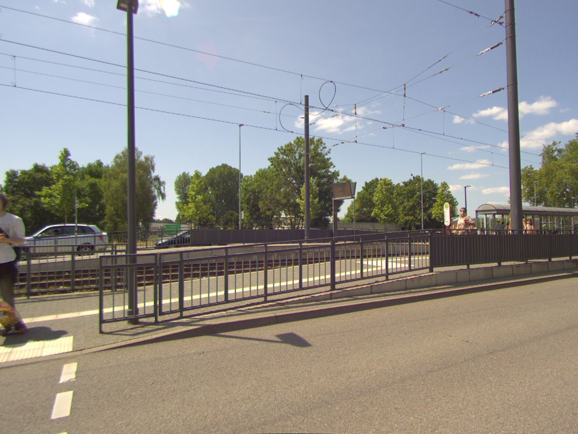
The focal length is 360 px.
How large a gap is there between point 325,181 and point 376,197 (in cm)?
1240

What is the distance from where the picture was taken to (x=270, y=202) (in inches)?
2201

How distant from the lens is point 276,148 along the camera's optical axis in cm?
5800

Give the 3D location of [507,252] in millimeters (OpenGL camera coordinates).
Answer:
(6123, -962, -9908)

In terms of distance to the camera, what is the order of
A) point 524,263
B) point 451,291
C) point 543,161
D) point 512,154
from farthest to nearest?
point 543,161
point 512,154
point 524,263
point 451,291

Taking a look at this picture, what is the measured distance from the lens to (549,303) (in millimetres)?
6486

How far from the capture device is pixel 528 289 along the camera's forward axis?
25.6ft

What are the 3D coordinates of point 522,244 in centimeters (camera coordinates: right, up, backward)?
(686, -78, -1034)

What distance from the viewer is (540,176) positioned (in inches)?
2580

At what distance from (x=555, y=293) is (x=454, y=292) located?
209cm

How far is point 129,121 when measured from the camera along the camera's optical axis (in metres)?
5.15

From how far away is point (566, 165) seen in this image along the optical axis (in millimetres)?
62639

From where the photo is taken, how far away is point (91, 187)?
5640 centimetres

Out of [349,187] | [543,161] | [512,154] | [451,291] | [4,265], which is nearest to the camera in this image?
[4,265]

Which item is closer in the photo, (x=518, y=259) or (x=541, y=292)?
(x=541, y=292)

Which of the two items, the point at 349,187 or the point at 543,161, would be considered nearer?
the point at 349,187

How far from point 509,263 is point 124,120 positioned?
9.91 meters

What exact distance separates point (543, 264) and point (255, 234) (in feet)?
43.7

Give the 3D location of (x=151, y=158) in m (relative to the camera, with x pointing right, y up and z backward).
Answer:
(-23.06, 9.35, -60.24)

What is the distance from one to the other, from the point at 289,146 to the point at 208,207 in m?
27.4

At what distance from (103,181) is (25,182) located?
32.5ft

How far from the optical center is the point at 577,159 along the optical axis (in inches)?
2619

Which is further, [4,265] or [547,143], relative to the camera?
[547,143]
